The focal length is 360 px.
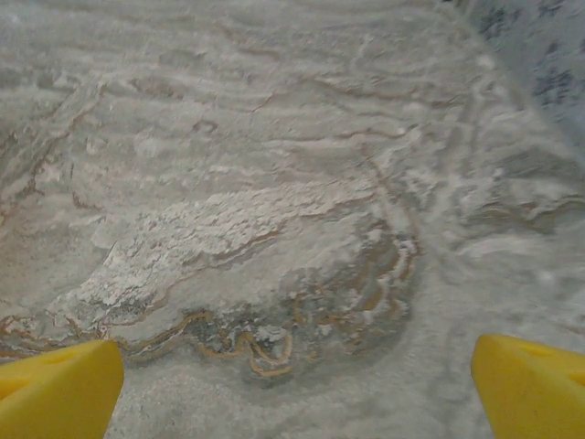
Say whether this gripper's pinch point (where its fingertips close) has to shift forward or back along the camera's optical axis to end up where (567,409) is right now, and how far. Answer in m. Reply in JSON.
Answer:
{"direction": "back", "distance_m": 0.030}

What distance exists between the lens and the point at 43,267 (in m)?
0.158

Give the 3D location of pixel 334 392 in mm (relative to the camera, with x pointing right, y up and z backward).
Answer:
(16, -67, -138)

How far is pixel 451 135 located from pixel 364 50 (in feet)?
0.347

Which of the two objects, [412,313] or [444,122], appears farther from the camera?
[444,122]

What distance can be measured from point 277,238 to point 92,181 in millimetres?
103

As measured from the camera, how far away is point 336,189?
19.8 cm

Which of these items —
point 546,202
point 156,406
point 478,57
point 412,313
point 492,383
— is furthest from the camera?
point 478,57

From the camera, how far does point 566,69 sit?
31.6cm

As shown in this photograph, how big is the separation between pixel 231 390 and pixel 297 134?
0.147 meters

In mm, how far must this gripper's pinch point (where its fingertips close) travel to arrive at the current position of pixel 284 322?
60

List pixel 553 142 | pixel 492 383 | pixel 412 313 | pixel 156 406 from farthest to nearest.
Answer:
pixel 553 142, pixel 412 313, pixel 156 406, pixel 492 383

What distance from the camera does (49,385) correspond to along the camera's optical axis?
0.224ft

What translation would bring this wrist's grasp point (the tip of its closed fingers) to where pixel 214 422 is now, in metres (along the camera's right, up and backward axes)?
(-0.030, -0.039, -0.036)

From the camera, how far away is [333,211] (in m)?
0.189

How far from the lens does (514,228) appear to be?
19.2cm

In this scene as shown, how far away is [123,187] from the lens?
0.614ft

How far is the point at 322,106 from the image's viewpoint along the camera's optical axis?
0.782 ft

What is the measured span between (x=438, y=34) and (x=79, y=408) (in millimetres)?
353

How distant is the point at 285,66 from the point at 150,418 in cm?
23.3

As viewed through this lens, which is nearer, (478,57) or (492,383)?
(492,383)

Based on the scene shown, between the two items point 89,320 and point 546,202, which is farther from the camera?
point 546,202

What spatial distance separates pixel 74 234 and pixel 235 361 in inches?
3.89

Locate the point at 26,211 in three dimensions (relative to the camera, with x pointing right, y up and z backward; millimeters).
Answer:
(-131, 4, -173)

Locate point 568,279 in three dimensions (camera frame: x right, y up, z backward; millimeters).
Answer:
(137, -30, -176)

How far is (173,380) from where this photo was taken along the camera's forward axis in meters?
0.136

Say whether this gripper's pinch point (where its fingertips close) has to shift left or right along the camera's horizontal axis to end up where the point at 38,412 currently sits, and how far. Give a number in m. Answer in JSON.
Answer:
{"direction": "left", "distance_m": 0.048}
